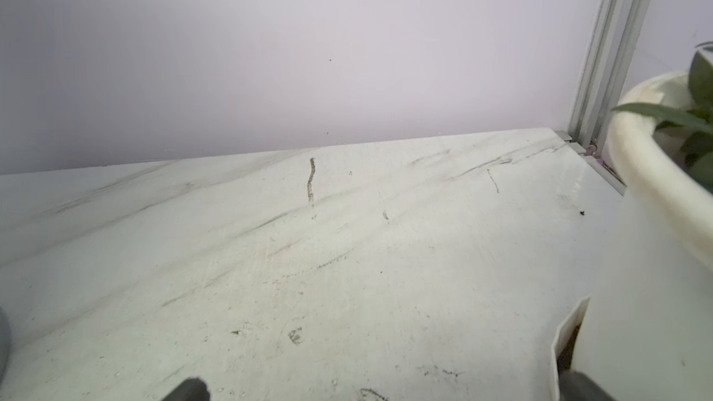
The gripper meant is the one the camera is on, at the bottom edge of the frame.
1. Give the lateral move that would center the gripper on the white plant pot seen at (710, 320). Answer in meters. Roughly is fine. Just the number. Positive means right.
0.08
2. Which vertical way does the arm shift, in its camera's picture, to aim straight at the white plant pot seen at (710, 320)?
up
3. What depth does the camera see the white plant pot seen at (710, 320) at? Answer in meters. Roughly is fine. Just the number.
0.09
